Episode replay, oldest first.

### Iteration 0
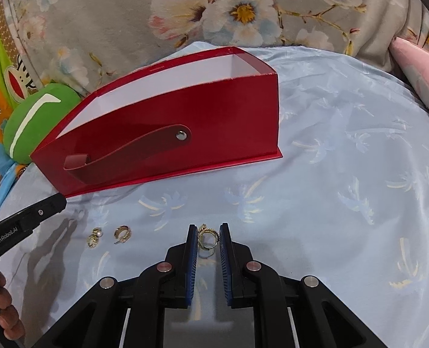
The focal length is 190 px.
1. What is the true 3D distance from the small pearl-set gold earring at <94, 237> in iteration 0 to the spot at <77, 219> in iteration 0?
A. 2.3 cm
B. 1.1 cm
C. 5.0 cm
C.

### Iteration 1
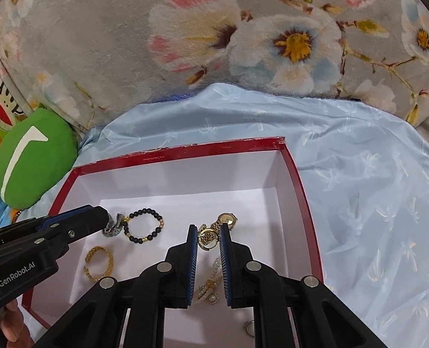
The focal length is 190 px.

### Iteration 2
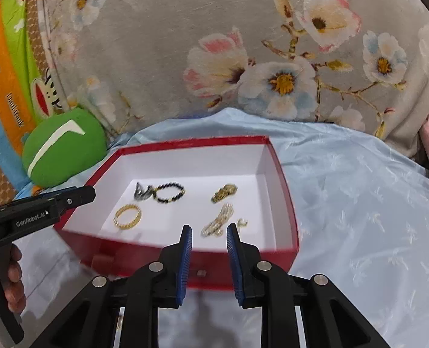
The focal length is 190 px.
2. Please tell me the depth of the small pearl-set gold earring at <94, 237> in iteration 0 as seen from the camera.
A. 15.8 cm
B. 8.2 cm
A.
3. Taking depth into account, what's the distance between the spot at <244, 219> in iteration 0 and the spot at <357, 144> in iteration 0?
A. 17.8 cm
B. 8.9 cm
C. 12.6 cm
A.
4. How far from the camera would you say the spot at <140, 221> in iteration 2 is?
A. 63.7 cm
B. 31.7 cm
B.
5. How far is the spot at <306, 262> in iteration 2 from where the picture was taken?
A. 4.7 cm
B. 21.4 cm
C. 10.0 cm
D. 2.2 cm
B.
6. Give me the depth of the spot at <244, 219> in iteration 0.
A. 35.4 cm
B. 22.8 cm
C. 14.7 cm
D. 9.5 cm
C.
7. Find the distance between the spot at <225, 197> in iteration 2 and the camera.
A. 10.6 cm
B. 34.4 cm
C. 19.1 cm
B.
